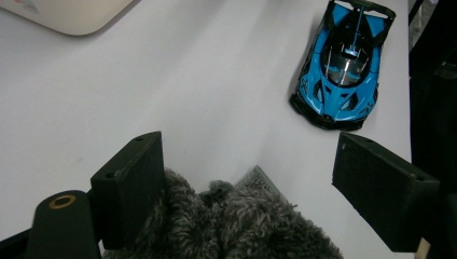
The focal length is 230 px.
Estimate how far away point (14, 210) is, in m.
0.164
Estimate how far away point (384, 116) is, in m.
0.219
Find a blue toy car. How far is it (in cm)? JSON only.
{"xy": [333, 97], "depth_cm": 19.9}
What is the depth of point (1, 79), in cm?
21.4
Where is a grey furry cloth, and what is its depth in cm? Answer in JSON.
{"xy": [194, 226], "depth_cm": 9.0}
